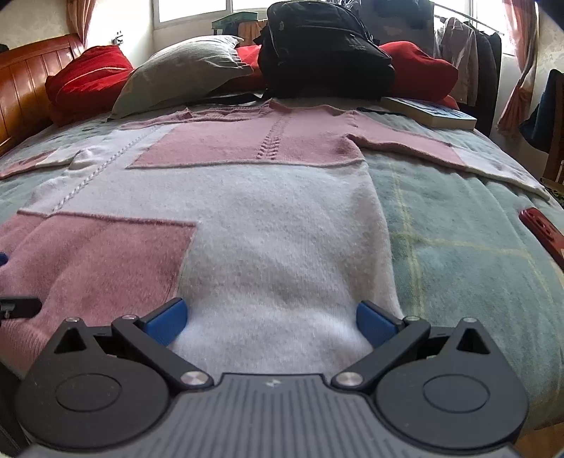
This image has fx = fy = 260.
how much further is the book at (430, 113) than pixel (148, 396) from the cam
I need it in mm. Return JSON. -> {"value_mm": 432}
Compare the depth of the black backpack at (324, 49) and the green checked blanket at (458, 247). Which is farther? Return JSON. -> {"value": "black backpack"}
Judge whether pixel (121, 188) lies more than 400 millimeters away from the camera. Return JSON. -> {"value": false}
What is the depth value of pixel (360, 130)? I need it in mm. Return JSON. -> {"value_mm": 339}
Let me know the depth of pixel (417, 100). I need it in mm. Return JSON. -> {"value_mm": 619}
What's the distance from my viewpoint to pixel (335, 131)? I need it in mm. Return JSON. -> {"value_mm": 321}
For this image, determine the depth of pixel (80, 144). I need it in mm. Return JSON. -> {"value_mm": 430}
